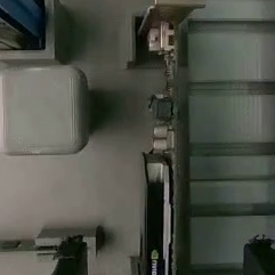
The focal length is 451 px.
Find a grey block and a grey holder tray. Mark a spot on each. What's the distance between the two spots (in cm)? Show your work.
Grey block: pixel (41, 109), depth ≈ 14.4 cm
Grey holder tray: pixel (108, 128), depth ≈ 28.6 cm
Gap across the image ≈ 1.4 cm
Depth gap = 28.6 - 14.4 = 14.2 cm
Straight-line distance = sqrt(gap across the image^2 + depth gap^2) = sqrt(1.4^2 + 14.2^2) = 14.3 cm
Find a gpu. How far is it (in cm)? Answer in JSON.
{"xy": [155, 224], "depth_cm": 21.2}
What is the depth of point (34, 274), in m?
0.28
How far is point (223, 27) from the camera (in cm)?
29.0
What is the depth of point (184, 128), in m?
0.29
